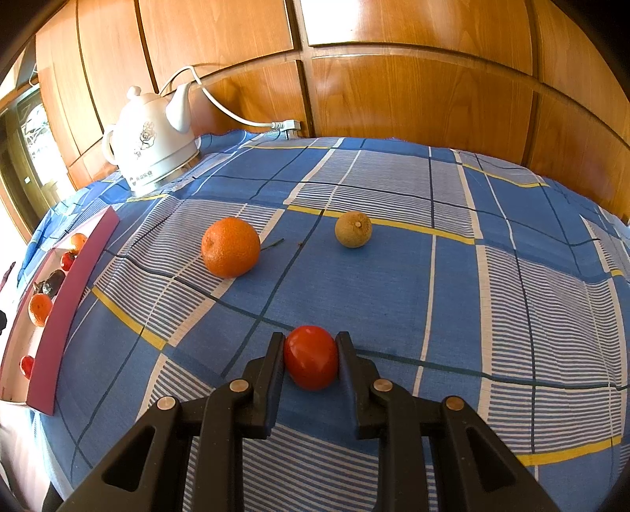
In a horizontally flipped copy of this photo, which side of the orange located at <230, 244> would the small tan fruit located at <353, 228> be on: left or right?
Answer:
left
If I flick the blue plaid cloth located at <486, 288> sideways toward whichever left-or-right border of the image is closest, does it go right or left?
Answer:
right
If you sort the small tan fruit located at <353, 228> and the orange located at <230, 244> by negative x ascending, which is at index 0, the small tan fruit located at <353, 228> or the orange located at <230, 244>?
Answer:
the small tan fruit
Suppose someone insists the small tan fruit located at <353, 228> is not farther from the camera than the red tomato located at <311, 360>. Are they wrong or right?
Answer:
wrong
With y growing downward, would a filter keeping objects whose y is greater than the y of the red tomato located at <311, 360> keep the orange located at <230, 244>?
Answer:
no
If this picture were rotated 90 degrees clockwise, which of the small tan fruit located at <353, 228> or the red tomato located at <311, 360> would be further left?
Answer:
the red tomato
